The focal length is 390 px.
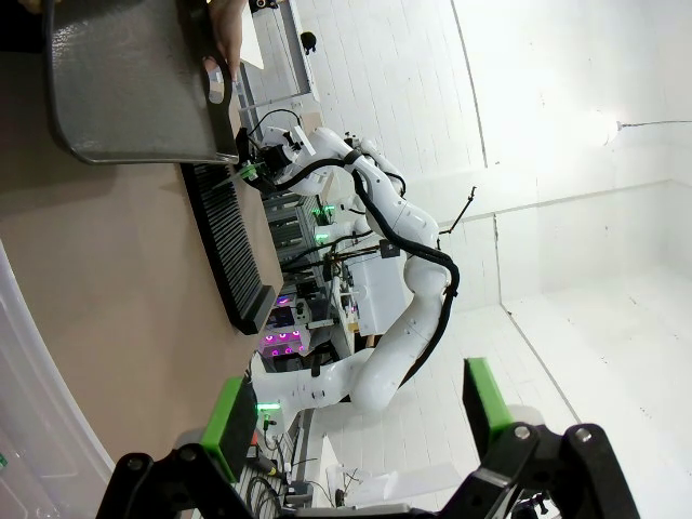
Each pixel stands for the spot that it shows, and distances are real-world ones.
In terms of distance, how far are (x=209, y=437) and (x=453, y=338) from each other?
14.918 feet

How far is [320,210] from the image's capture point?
2.78 meters

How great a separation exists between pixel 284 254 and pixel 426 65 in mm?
2635

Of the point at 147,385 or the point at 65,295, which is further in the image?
the point at 147,385

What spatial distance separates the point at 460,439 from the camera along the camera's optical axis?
119.91 inches

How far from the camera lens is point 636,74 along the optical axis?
3.36 meters

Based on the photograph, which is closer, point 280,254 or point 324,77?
point 280,254

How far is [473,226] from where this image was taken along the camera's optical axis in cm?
434.5

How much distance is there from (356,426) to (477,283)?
7.476 feet

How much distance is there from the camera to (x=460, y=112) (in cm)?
384.4

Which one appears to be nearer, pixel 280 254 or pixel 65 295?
pixel 65 295

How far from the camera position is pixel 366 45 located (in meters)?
3.62

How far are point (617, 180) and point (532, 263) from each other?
155.6 cm

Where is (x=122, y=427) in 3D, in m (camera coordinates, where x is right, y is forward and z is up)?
(-0.245, 0.357, -0.178)

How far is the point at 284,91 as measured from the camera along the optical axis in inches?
142.22

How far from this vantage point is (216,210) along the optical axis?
2.335 ft

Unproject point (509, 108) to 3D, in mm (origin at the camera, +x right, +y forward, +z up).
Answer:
(1779, 3770, 1700)
